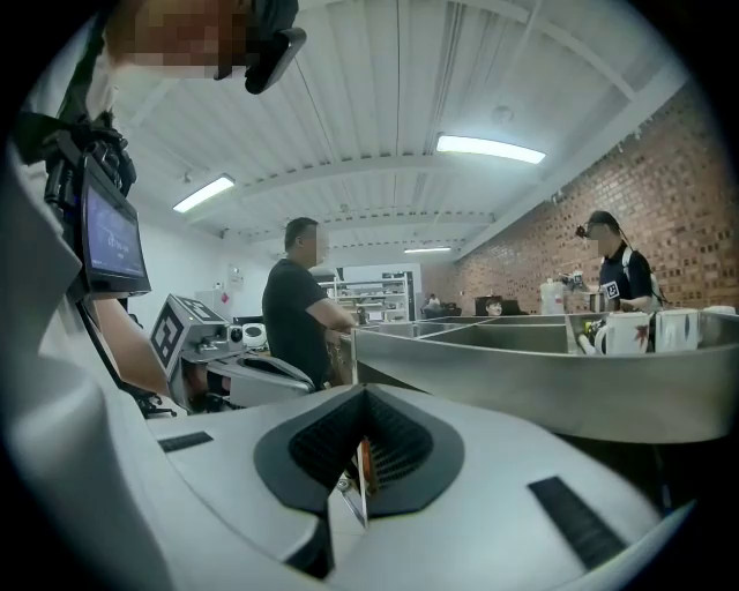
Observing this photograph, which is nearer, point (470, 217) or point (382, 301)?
point (470, 217)

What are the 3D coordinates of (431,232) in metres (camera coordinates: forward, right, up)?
(3.502, 1.369, 1.348)

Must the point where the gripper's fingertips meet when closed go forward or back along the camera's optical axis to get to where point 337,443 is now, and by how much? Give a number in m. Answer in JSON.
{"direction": "back", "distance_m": 0.030}

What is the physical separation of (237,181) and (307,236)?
2.19 meters

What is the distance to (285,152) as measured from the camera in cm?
148.6

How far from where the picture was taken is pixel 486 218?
9.141ft

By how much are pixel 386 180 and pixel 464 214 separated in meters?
1.74

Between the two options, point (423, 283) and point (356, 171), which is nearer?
point (356, 171)

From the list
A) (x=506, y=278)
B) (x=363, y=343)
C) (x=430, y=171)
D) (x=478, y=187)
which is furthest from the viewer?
(x=506, y=278)

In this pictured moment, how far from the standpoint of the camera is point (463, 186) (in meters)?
2.09

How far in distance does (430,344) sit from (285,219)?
3544 mm

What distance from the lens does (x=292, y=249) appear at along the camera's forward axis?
0.74 metres

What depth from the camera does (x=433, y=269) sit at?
4085 millimetres

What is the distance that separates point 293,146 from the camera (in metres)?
1.41

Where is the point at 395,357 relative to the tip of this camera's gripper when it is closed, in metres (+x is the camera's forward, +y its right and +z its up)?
(0.173, 0.053, -0.051)

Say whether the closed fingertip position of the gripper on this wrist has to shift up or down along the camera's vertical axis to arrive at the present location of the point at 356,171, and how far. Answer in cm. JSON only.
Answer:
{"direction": "up", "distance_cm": 145.7}

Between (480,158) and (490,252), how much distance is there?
2000mm

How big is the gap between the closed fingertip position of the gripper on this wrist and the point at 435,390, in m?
0.16

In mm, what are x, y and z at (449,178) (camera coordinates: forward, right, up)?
(1958, 1104, 1573)

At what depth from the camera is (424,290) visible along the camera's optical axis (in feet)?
13.51

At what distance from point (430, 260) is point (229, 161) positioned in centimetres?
406.6

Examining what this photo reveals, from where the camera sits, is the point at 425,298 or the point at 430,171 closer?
the point at 430,171

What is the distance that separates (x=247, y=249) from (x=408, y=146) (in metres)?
3.77

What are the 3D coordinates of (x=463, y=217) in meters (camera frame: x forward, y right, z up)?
(2.848, 1.787, 1.447)

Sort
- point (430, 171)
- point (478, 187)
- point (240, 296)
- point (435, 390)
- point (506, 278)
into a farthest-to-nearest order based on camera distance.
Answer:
point (240, 296), point (506, 278), point (478, 187), point (430, 171), point (435, 390)

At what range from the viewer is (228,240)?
302.5cm

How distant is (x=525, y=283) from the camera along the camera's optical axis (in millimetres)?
2081
